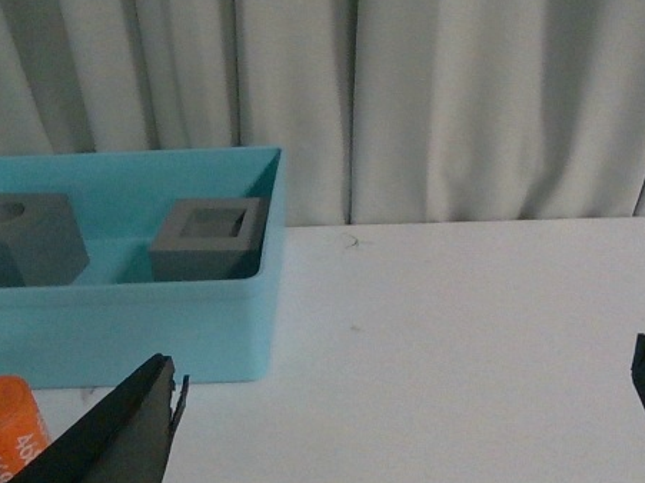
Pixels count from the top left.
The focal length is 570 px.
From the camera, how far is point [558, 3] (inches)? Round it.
20 in

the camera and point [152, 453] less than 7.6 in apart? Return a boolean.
true

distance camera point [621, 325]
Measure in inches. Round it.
19 in

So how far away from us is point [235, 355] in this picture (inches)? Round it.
17 in

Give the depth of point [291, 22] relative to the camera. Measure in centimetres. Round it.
53 cm

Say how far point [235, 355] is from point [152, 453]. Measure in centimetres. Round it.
34 cm

